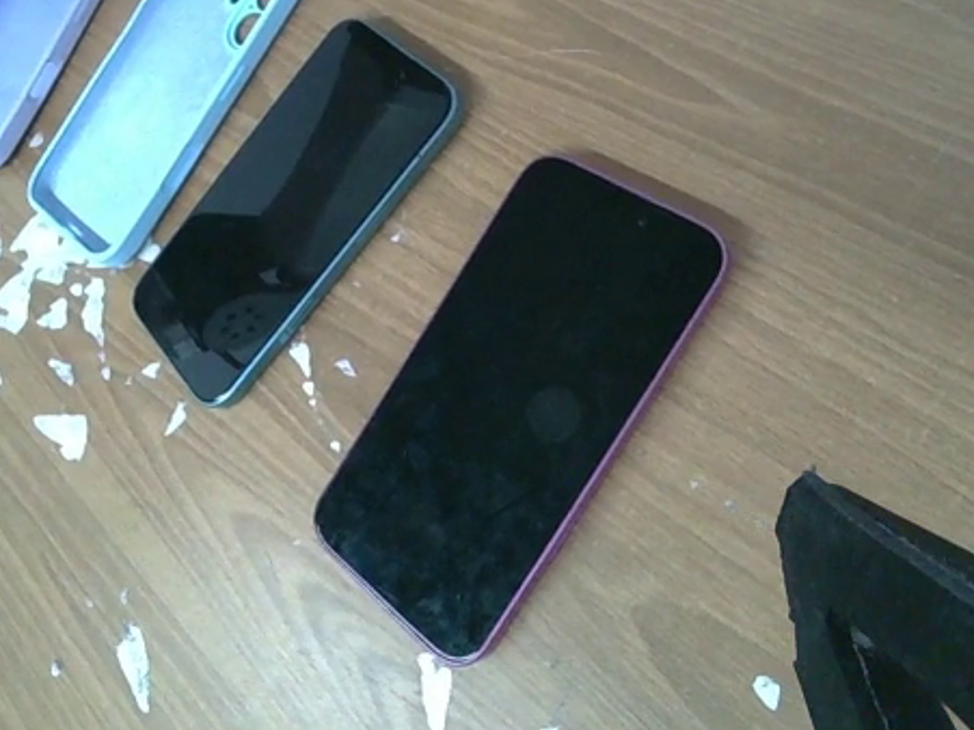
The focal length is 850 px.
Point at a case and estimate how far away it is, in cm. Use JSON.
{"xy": [24, 29], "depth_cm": 43.3}
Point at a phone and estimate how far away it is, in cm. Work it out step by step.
Position in the image: (361, 119)
Edge pixels: (170, 362), (411, 56)
Size in the image = √((411 − 170)² + (362 − 56)²) = 390 px
Actual size ≈ 14.5 cm
Depth = focal length × actual size ÷ size in the image = 850 × 14.5 ÷ 390 = 31.6 cm
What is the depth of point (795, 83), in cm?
24.7
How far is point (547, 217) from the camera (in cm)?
26.3
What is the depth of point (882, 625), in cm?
7.6
